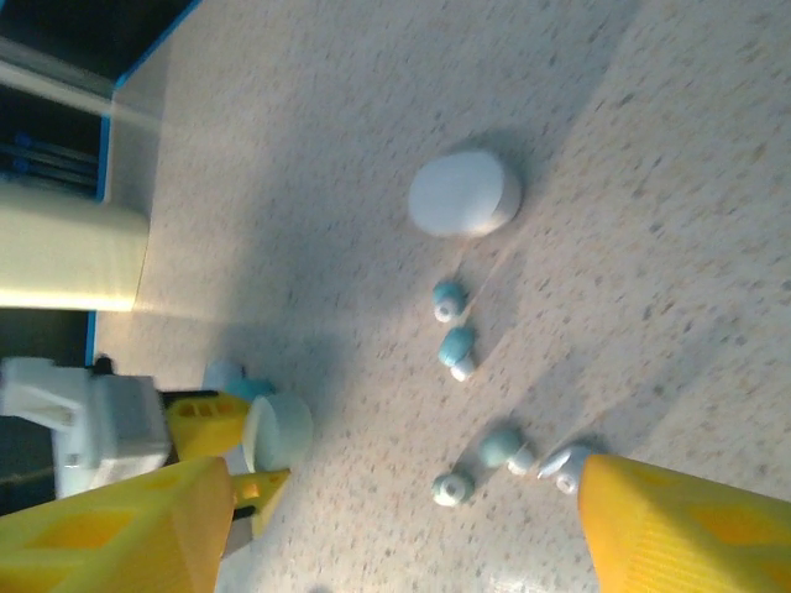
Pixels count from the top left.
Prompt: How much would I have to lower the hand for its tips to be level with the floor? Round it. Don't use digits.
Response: Fifteen centimetres.

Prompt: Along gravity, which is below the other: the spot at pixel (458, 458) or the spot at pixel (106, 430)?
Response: The spot at pixel (458, 458).

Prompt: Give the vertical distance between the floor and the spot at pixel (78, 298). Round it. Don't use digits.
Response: Six centimetres.

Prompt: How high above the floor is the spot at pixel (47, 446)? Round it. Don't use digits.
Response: Sixteen centimetres.

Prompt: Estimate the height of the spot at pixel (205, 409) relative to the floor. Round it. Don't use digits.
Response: Eight centimetres.

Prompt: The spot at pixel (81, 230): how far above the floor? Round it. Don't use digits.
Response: Seven centimetres.

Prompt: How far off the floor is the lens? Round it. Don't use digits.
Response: Twenty-two centimetres.

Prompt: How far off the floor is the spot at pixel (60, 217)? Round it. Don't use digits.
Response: Nine centimetres.

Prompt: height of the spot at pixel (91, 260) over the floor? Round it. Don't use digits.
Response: Six centimetres.

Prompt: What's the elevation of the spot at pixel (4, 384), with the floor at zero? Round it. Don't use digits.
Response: Eighteen centimetres.

